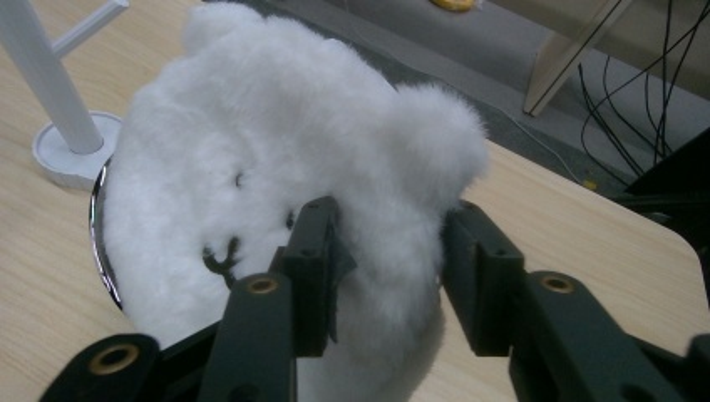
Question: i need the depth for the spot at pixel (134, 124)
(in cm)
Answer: 13.3cm

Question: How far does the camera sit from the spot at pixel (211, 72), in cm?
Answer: 10.6cm

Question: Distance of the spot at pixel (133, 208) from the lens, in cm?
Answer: 13.3cm

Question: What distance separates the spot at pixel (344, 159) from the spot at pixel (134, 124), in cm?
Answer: 9.0cm

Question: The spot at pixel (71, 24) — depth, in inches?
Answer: 12.9in

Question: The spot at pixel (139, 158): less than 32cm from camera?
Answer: Yes

